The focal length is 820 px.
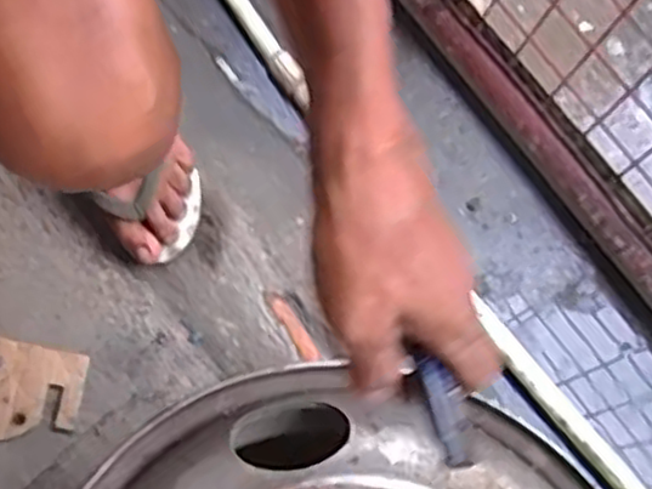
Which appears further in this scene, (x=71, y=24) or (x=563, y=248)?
(x=563, y=248)

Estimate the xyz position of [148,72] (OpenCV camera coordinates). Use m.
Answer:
(-0.077, -0.074, 0.349)

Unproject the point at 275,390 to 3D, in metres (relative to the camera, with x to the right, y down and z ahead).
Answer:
(-0.037, 0.103, 0.576)

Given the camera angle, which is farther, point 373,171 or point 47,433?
point 47,433

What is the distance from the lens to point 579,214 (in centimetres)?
85.5

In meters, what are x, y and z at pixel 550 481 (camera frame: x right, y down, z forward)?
(0.153, 0.165, 0.596)

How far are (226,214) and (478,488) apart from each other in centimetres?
36.2

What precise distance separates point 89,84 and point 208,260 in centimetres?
45.4

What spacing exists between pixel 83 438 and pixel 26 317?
129 mm

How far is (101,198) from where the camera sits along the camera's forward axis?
74.2 cm

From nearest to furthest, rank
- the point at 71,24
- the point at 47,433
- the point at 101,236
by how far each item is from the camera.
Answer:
the point at 71,24
the point at 47,433
the point at 101,236

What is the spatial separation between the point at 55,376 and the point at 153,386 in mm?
92

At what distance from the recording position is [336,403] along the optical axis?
57.3cm

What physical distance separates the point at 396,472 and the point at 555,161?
0.43m

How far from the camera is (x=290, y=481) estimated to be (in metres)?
0.52

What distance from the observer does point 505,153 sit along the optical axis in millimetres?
886

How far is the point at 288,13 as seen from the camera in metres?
0.35

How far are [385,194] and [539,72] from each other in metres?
0.54

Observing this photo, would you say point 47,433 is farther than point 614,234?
No

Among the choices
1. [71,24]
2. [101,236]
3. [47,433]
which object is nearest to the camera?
[71,24]

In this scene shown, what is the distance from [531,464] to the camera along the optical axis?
598mm

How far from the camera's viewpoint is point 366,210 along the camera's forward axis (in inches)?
13.43

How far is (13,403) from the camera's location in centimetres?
71.3
